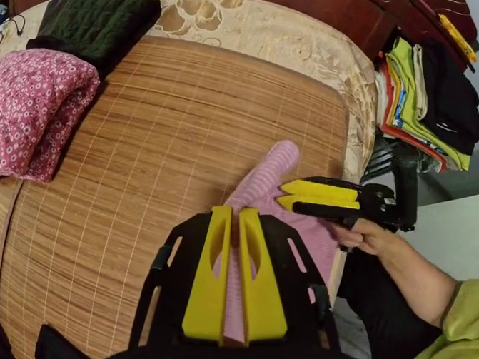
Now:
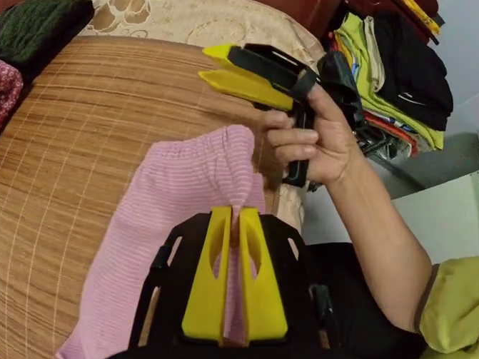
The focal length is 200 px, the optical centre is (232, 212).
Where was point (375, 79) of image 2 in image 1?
[419, 108]
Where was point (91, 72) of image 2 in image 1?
[172, 77]
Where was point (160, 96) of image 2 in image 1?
[245, 111]
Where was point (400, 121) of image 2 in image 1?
[435, 144]
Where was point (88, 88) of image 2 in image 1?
[173, 94]
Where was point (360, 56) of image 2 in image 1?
[407, 84]
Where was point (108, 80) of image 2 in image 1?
[193, 88]
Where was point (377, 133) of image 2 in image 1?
[414, 150]
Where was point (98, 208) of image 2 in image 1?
[199, 209]
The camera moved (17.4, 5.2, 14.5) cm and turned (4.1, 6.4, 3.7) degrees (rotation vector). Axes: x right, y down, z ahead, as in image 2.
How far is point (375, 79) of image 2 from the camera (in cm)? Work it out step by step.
Match in image 1: (419, 108)
Lens distortion: too large to triangulate
Depth ≈ 56.7 cm
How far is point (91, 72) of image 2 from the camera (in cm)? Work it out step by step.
Match in image 1: (172, 77)
Lens distortion: too large to triangulate
Depth ≈ 50.9 cm
